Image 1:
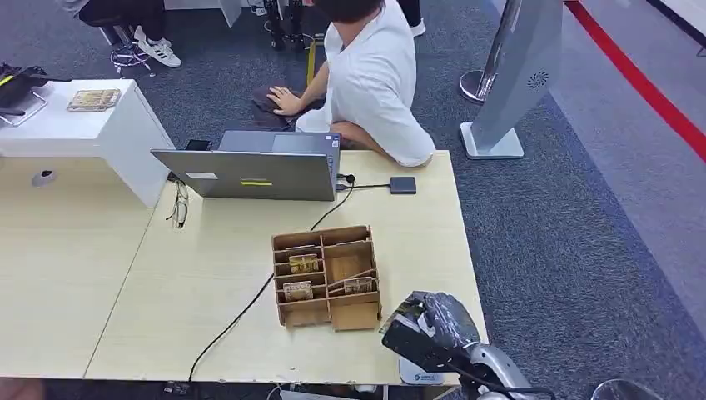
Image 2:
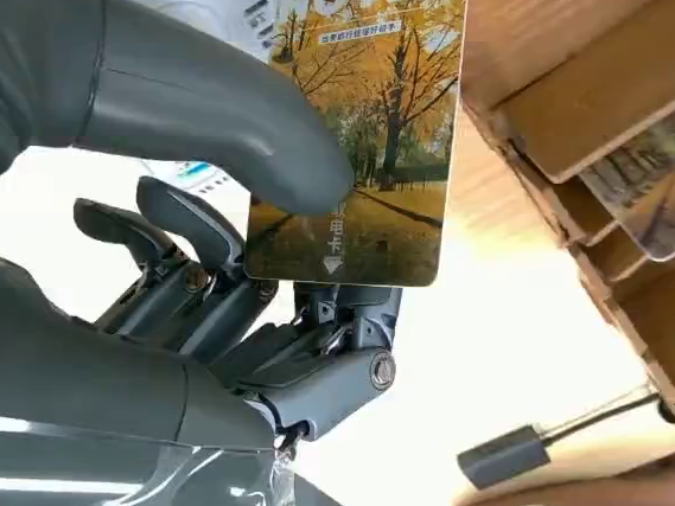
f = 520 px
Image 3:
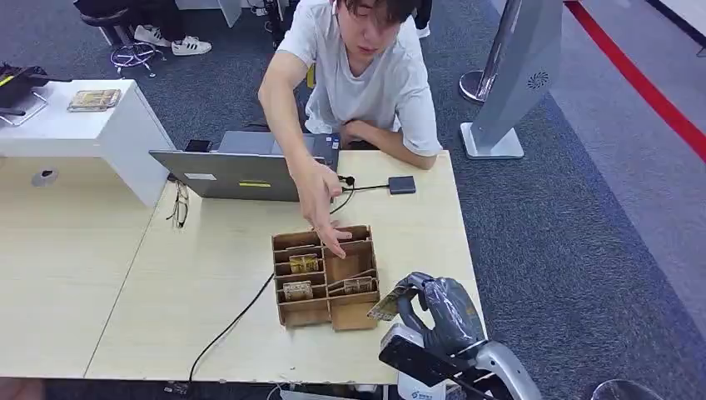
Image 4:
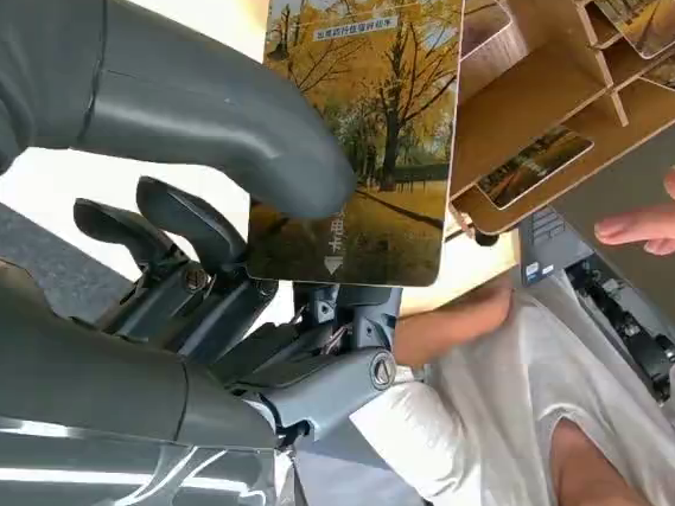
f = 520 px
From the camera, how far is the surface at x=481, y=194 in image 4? 305 mm
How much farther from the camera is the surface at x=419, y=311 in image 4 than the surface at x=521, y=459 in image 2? 232 mm
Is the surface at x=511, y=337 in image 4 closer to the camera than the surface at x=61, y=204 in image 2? nope
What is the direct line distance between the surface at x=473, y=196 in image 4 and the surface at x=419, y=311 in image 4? 371 mm
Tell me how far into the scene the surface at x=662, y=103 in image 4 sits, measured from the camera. 274 mm
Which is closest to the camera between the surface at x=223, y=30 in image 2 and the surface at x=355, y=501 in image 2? the surface at x=223, y=30 in image 2
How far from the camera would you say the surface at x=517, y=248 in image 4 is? 620 mm
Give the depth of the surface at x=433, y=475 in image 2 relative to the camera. 458 mm
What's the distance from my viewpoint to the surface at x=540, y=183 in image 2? 166 mm
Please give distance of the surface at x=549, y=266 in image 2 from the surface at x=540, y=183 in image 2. 155 mm
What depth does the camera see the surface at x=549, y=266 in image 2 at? 305 mm
